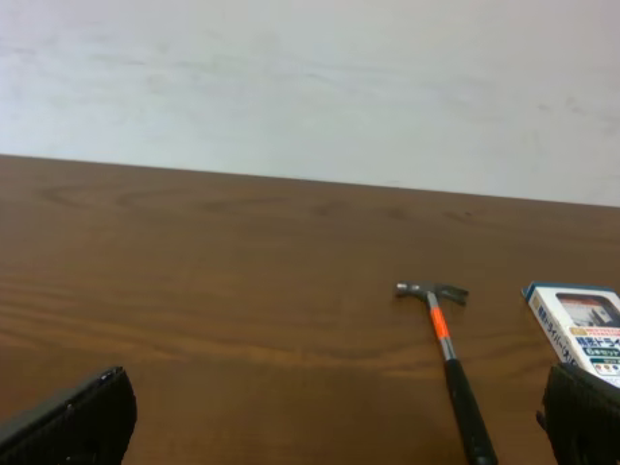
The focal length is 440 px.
(1) If the gripper heads right from where it is now, is it moving toward the black handle @ <483, 460>?
Solution: Yes.
(2) gripper needs to close in on the black handle @ <483, 460> — up or down in the frame?
Solution: Down.
(3) Moving 63 mm along the pointing direction, do the gripper's fingertips undershoot the black handle @ <483, 460>?
Solution: Yes.
